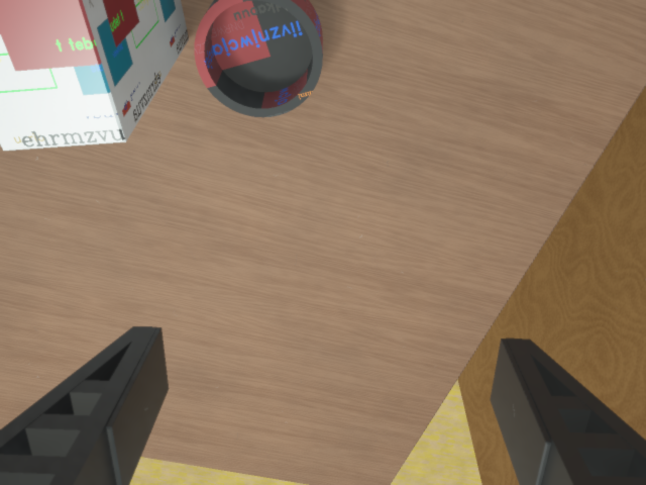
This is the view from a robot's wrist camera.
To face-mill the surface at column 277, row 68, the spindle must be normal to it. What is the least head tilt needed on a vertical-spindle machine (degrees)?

0°.

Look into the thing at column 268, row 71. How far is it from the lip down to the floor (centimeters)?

2.0 centimeters.

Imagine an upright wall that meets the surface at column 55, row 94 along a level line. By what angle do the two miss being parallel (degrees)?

90°.

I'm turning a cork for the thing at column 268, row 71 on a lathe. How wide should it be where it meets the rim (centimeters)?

4.8 centimeters.

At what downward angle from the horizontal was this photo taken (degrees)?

54°.

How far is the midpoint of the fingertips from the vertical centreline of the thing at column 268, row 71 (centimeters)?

3.2 centimeters.

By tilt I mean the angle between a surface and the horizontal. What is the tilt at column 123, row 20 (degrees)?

90°.

